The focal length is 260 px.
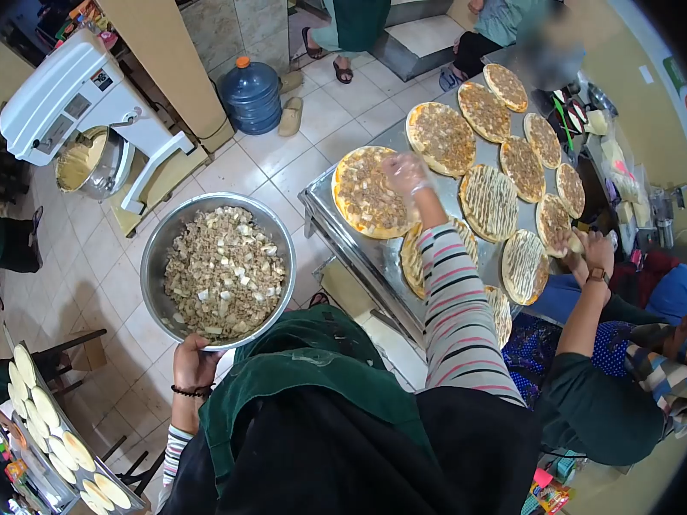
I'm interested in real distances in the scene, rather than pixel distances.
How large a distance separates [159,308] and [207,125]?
0.90 meters

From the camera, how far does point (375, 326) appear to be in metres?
1.28

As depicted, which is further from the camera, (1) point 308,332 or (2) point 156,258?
(1) point 308,332

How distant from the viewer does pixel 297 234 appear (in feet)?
4.07

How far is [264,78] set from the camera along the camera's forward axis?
2.991ft

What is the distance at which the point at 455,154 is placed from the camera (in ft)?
1.89

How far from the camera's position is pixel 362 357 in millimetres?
442

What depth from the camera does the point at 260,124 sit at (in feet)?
3.92

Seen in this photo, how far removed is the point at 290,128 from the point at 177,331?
1181 millimetres

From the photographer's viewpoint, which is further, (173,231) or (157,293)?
(173,231)

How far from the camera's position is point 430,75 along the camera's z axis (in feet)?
4.49

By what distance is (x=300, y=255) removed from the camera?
1.26 m

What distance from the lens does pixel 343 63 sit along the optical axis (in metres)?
1.25

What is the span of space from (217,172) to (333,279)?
817 mm

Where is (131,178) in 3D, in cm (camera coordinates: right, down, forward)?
(-109.5, -43.4, 100.5)

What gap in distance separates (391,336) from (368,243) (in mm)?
751

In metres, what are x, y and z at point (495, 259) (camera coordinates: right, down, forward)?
(0.401, 0.001, 0.610)

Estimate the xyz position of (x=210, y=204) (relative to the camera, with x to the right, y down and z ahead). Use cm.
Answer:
(-24.1, -10.0, 43.0)

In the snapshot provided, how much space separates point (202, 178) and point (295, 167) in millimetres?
489

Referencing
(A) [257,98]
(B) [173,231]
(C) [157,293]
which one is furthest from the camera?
(A) [257,98]

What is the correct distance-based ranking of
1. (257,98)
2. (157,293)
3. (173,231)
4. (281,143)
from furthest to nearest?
(281,143) → (257,98) → (173,231) → (157,293)

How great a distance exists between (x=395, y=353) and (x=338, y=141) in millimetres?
1144

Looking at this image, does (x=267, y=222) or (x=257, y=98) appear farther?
(x=257, y=98)
